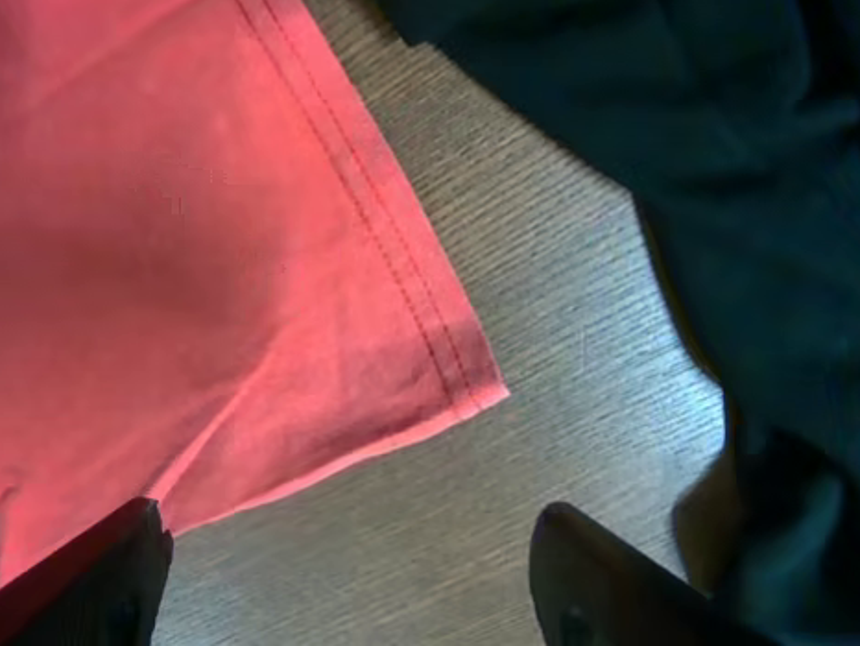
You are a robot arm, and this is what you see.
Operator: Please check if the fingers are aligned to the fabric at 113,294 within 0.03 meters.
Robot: No
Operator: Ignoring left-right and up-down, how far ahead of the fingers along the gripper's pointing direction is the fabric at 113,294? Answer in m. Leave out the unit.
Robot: 0.090
